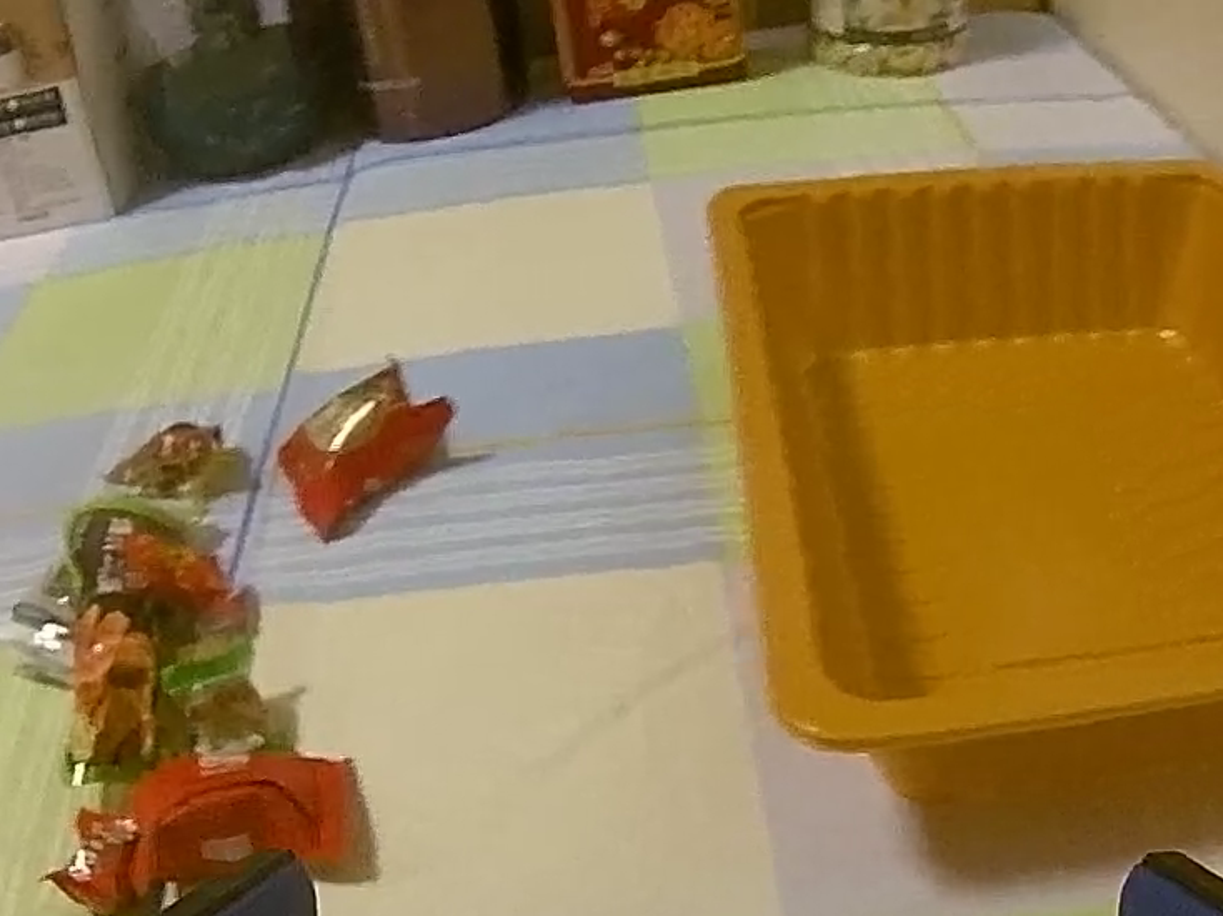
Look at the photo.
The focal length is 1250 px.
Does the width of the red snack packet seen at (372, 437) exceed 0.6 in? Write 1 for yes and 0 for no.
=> 1
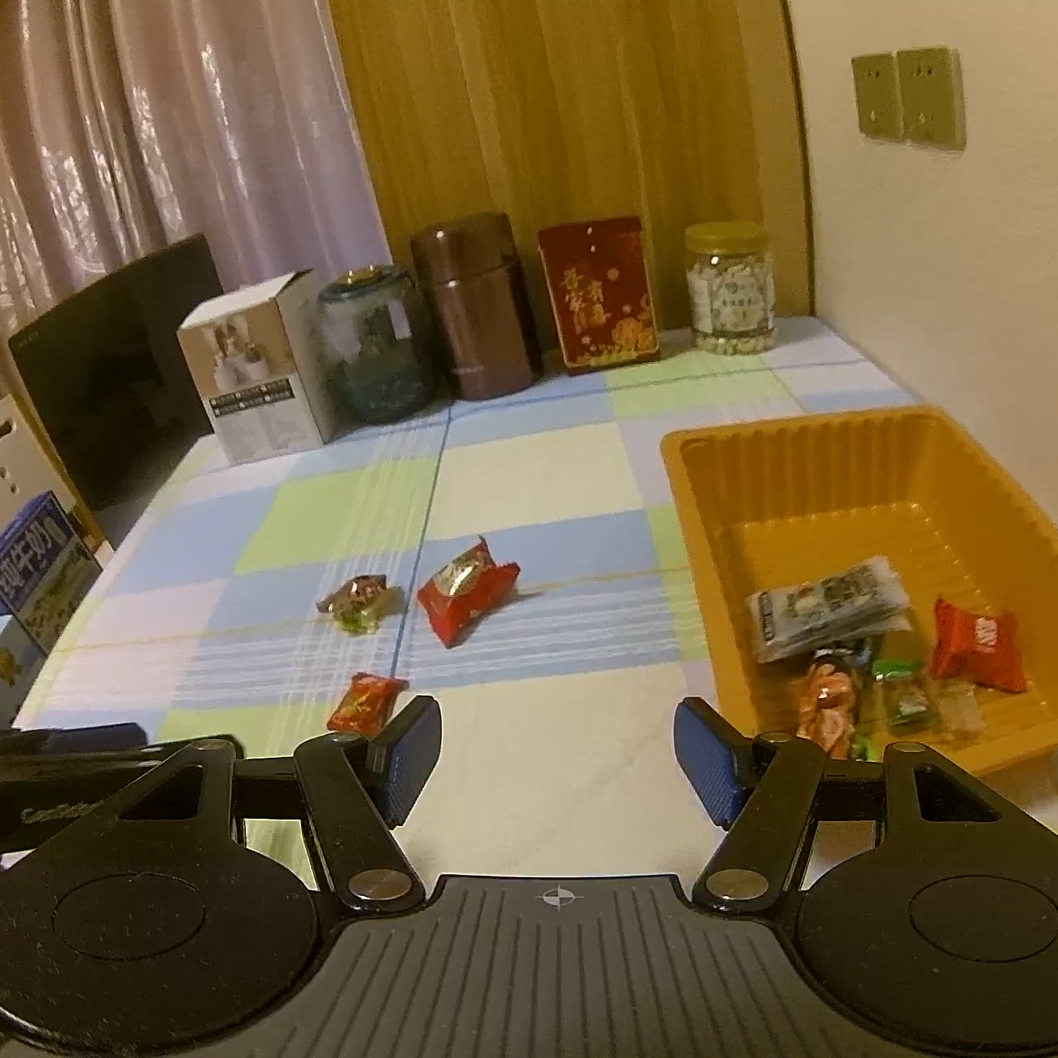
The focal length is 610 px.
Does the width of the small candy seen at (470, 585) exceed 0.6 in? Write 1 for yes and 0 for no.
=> 1
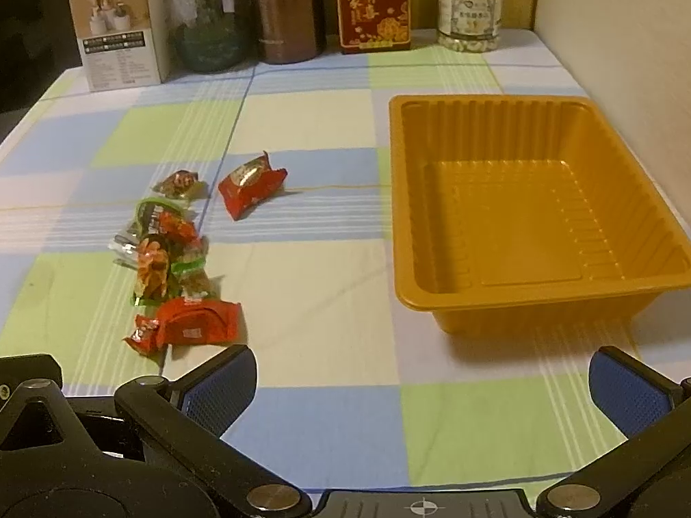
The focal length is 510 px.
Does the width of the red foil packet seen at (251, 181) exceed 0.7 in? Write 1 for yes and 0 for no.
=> 1
